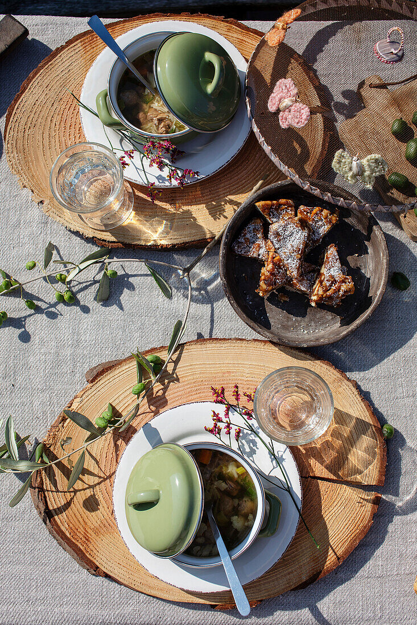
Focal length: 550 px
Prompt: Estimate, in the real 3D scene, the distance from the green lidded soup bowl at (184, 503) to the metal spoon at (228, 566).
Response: about 10.0 centimetres

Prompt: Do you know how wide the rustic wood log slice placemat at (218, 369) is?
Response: about 41.8 centimetres

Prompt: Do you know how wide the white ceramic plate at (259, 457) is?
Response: about 21.3 centimetres

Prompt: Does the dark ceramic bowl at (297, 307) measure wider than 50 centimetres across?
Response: no

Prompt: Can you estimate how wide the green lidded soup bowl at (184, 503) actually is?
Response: about 11.5 centimetres

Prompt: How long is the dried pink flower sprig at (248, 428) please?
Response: about 22.1 centimetres

